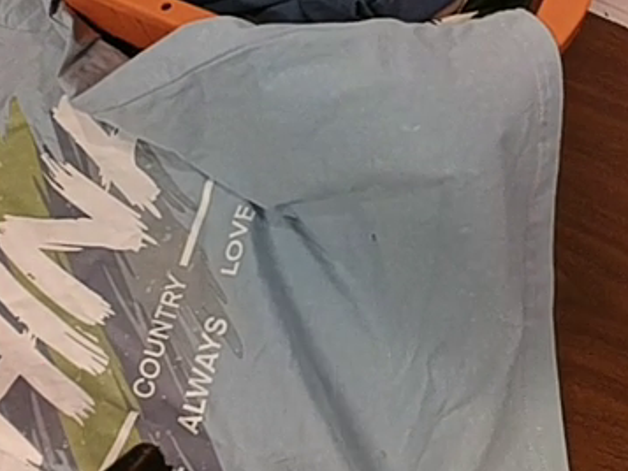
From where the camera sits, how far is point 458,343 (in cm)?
28.5

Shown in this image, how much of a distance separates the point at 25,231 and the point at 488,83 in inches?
11.67

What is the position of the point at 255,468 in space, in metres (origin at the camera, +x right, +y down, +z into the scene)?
(-0.033, 0.122, 0.297)

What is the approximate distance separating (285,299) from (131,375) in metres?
0.099

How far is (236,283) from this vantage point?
0.342 meters

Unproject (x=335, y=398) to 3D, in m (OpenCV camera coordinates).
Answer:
(0.010, 0.087, 0.313)

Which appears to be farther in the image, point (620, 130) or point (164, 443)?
point (620, 130)

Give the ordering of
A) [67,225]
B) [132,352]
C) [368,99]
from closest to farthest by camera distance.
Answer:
1. [368,99]
2. [132,352]
3. [67,225]

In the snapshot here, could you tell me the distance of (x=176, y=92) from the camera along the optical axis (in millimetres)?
306

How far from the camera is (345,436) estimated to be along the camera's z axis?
0.995 feet

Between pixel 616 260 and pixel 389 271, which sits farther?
pixel 616 260

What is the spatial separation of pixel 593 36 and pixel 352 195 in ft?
0.878

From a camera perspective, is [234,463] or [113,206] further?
[113,206]

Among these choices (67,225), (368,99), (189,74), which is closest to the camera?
(368,99)

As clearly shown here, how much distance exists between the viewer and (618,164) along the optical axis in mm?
363

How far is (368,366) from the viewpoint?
31.7cm

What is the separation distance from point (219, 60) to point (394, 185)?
4.17 inches

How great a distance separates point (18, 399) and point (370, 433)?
19.5 cm

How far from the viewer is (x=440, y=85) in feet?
0.852

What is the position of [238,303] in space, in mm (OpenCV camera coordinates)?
(-43, 38, 337)

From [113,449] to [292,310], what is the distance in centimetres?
12.7

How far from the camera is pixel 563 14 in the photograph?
0.278 m

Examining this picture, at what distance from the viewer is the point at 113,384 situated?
31.9 cm
